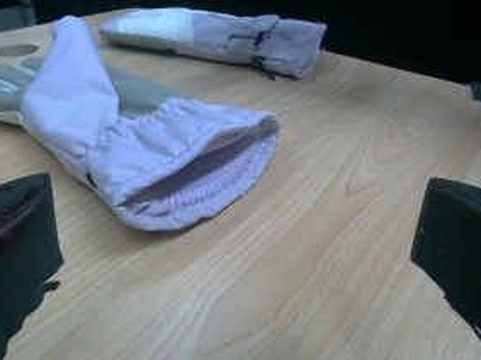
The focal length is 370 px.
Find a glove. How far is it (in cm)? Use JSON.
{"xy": [271, 43], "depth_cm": 35.7}
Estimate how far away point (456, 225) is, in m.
0.08
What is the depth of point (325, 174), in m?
0.23
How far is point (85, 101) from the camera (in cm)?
22.7
